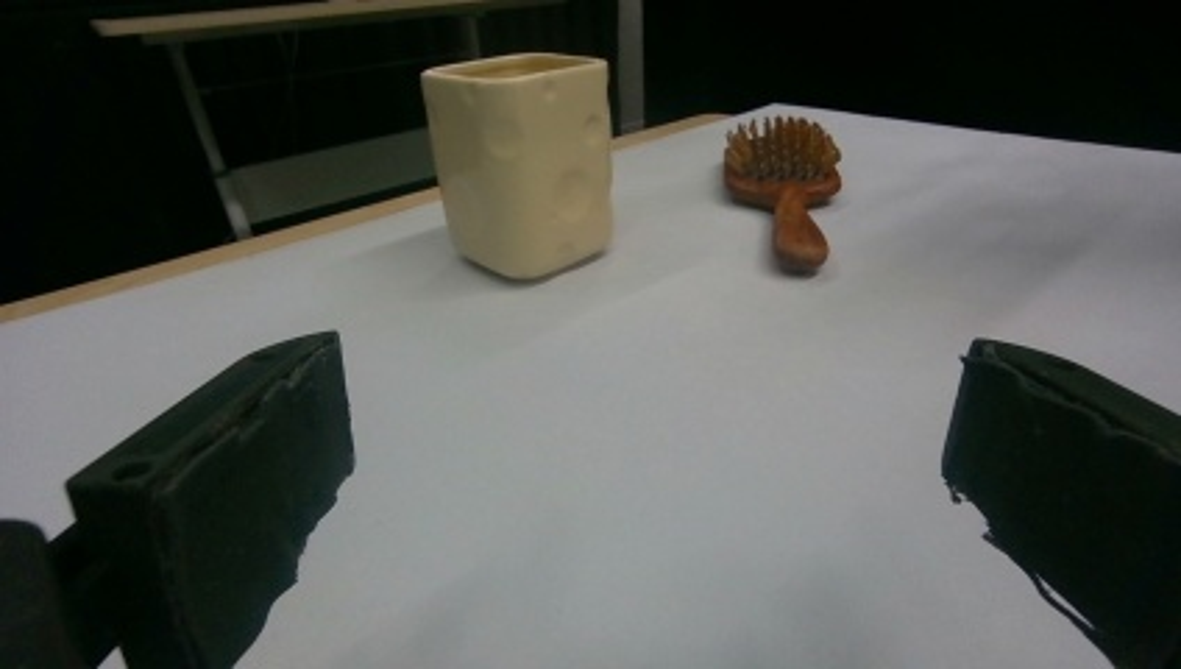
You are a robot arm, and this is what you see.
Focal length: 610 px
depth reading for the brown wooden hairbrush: 16.3 inches
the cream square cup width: 3.8 inches
